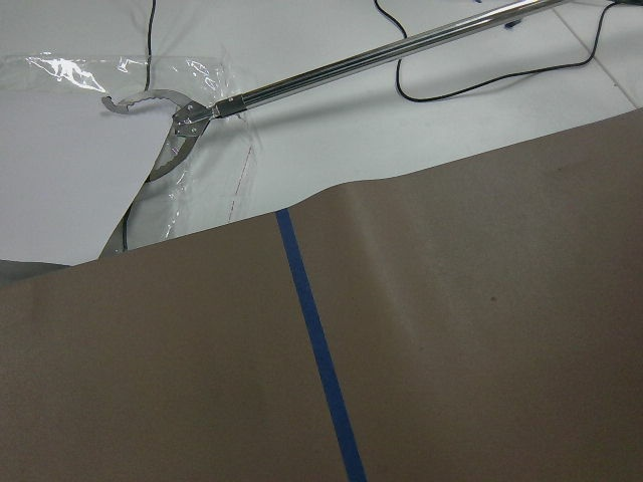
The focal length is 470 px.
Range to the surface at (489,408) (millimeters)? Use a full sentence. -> The depth of the surface at (489,408) is 283 mm.
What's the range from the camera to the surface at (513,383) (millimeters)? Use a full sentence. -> Looking through the camera, the surface at (513,383) is about 289 mm away.
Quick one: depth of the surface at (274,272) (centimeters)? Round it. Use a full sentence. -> Seen from the camera, the surface at (274,272) lies at a depth of 34 cm.
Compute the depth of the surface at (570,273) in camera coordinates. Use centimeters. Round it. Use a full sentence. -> Along the camera's viewing axis, the surface at (570,273) is 32 cm out.
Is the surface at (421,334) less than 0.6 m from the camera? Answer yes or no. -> yes
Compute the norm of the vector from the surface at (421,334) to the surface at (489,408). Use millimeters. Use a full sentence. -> A string stretched from the surface at (421,334) to the surface at (489,408) would measure 59 mm.
